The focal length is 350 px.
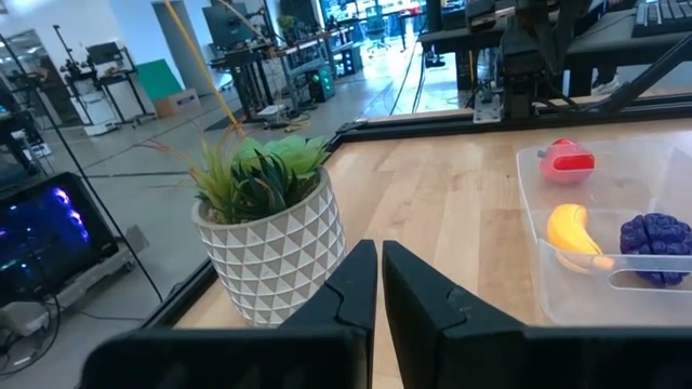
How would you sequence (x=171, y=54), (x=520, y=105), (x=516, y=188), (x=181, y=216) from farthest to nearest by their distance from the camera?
(x=171, y=54) → (x=181, y=216) → (x=520, y=105) → (x=516, y=188)

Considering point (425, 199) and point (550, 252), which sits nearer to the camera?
point (550, 252)

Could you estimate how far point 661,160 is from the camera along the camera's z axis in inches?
14.19

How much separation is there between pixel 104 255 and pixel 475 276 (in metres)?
2.224

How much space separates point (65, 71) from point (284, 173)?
5941 millimetres

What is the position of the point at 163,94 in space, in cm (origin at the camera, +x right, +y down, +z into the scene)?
(-289.8, -162.8, 544.6)

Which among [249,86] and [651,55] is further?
[249,86]

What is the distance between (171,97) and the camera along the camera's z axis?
214.30 inches

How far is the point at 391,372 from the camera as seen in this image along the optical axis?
0.282 meters

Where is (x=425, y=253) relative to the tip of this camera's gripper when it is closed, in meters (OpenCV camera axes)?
(0.079, 0.045, 0.295)

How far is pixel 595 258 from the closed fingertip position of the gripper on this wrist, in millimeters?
207

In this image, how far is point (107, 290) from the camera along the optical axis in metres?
1.902

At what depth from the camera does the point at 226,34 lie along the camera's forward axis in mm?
3944

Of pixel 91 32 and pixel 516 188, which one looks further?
pixel 91 32

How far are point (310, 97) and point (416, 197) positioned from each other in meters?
4.258

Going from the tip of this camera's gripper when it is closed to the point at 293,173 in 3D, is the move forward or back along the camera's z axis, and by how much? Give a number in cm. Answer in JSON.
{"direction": "forward", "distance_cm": 19.1}

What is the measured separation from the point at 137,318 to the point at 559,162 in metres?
1.856

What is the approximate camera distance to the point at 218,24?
3.905 meters

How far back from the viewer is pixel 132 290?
185.6cm

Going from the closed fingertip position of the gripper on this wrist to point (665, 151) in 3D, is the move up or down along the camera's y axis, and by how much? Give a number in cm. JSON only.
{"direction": "up", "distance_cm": 6.6}

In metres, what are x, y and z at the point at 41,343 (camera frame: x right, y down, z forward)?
(-1.399, 0.660, 1.578)

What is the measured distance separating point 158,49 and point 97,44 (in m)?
0.795

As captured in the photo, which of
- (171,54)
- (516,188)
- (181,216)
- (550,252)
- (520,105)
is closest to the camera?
(550,252)

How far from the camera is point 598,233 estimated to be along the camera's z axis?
374 millimetres

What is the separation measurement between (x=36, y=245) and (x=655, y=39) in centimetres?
250.5

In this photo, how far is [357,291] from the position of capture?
72 millimetres

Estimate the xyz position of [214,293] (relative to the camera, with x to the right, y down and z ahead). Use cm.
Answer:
(-16.0, 11.4, 41.7)
